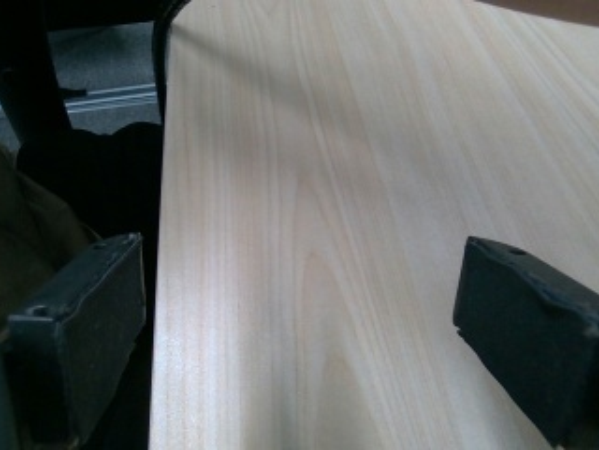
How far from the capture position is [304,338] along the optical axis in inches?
6.08

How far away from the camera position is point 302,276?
0.551 feet

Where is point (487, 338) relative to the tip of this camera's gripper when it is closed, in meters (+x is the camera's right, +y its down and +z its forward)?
(0.042, 0.017, -0.023)

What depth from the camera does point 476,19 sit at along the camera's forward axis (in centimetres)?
25.8

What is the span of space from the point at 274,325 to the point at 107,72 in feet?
4.338

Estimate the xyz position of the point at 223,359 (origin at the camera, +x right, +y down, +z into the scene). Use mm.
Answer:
(-28, 50, 150)

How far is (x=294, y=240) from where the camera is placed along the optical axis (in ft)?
0.579

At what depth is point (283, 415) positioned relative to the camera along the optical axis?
14.0 cm

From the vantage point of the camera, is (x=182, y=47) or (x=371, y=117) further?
(x=182, y=47)

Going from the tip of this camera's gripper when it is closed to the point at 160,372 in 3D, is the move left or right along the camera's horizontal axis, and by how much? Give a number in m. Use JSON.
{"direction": "left", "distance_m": 0.049}

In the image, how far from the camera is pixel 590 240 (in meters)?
0.177

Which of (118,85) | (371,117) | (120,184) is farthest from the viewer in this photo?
(118,85)

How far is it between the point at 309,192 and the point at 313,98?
63mm

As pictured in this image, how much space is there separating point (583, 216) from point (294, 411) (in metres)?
0.145

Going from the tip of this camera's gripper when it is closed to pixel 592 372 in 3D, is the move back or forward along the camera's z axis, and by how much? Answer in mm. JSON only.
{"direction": "back", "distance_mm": 47}

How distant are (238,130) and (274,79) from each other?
0.042m

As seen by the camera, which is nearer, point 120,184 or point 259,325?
point 259,325

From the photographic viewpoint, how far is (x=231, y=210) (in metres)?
0.184

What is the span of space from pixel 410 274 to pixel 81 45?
4.924 ft

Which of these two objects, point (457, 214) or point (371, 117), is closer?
point (457, 214)

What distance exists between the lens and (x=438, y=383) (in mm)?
147

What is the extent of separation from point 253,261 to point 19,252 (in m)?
0.149

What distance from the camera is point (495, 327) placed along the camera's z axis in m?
0.087

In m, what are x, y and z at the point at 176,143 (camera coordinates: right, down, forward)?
(-0.063, -0.042, 0.205)

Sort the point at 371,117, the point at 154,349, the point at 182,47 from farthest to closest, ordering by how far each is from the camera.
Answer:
the point at 182,47
the point at 371,117
the point at 154,349

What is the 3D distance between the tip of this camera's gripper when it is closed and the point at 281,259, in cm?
6.0

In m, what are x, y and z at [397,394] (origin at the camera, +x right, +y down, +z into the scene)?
(0.034, 0.059, 0.145)
